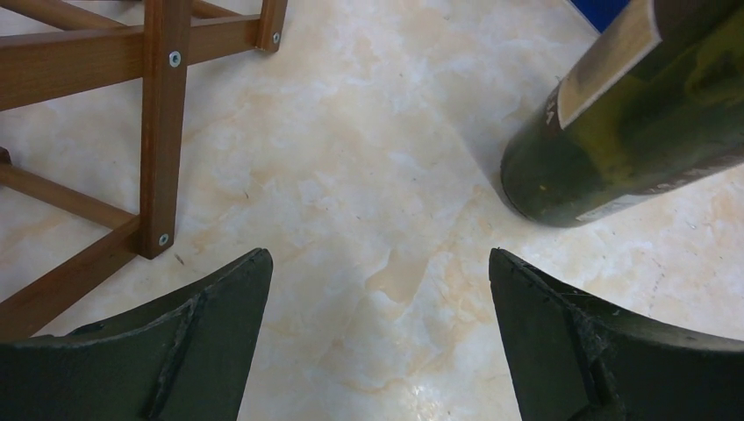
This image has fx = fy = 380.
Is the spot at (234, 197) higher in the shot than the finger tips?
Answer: yes
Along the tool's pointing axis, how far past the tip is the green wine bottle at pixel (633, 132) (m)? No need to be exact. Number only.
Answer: 0.03
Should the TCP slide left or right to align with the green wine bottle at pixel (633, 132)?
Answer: right
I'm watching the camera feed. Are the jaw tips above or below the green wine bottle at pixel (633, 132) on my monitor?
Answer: below
